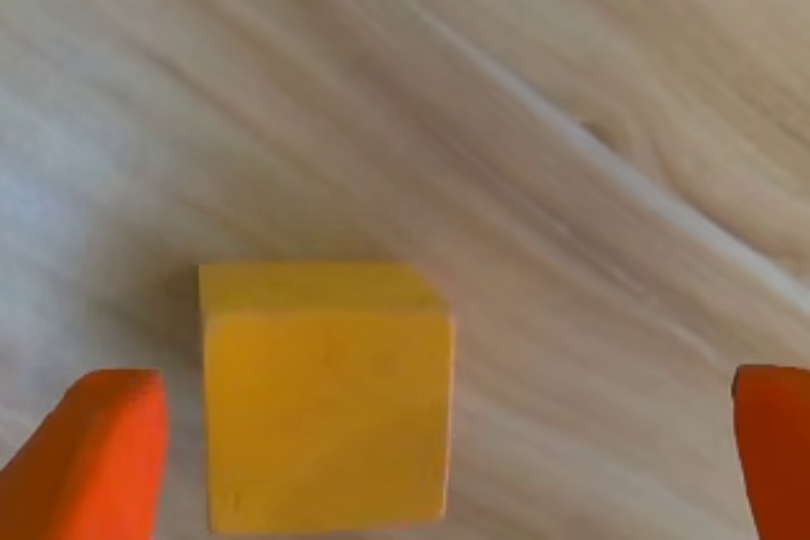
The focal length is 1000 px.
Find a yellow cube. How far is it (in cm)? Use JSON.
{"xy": [324, 393], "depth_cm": 16.0}
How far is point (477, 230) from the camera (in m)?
0.199
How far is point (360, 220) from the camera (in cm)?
19.3
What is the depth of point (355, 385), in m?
0.160
